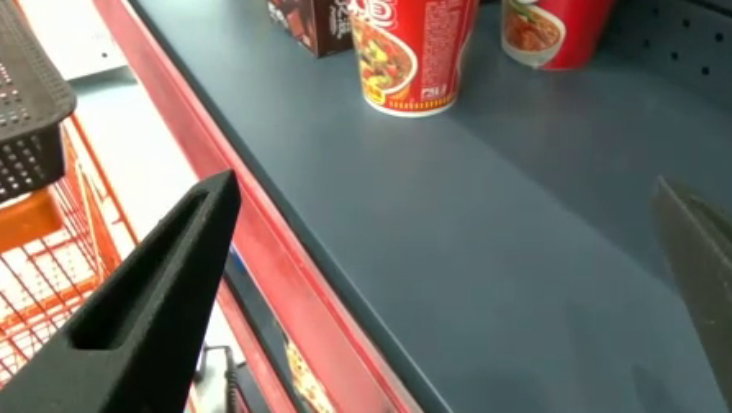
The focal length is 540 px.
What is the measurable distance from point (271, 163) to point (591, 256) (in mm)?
172

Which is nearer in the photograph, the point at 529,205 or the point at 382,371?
the point at 382,371

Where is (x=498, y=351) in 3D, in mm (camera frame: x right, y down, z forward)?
(52, 56, 204)

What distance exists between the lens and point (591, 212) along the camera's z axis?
0.26m

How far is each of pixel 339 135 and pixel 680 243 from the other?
0.758 ft

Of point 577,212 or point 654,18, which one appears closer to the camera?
point 577,212

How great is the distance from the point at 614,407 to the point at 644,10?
0.31 meters

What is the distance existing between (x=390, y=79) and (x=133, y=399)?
0.26m

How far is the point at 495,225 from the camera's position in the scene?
0.26 m

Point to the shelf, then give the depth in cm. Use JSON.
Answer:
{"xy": [546, 297], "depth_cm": 22.3}

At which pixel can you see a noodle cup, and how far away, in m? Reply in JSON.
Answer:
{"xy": [416, 10], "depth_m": 0.281}

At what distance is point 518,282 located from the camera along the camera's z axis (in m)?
0.23

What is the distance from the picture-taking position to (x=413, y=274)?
234mm

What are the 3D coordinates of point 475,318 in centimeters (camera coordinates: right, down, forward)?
(4.5, 4.6, 21.5)

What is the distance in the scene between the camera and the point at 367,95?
0.34 metres

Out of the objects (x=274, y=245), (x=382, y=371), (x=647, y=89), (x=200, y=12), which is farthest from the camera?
(x=200, y=12)

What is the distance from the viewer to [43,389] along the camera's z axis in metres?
0.07

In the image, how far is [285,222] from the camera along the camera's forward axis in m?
0.26

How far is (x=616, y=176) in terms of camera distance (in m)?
0.28
